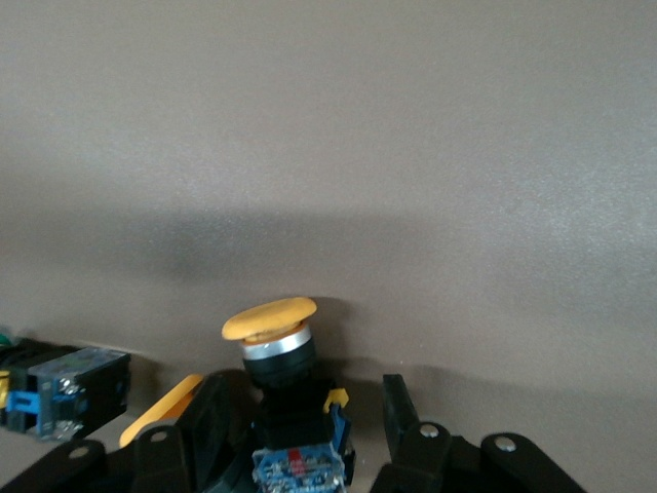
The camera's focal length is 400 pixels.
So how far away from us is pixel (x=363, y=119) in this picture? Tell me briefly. The camera sees pixel (x=363, y=119) at a depth of 16.9 centimeters.
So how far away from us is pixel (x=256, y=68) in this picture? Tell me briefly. The camera sees pixel (x=256, y=68) at a depth of 17.8 centimeters.
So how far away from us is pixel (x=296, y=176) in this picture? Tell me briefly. The camera sees pixel (x=296, y=176) at a depth of 17.6 centimeters.
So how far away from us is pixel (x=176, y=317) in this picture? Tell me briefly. The camera sees pixel (x=176, y=317) at a depth of 19.1 centimeters.
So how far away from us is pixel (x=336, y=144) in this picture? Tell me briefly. The camera sees pixel (x=336, y=144) at a depth of 17.2 centimeters.
